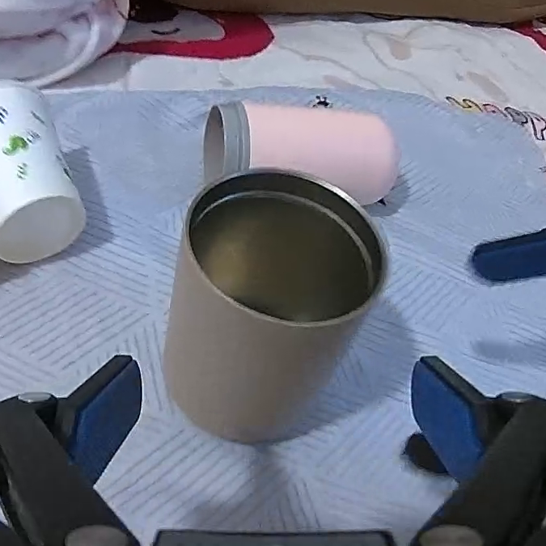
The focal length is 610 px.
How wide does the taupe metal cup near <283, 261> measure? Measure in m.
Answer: about 0.066 m
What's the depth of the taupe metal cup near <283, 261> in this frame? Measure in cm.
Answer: about 23.1 cm
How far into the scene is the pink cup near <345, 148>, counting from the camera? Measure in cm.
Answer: about 35.0 cm
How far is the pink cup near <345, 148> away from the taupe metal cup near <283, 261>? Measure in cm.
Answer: about 13.8 cm
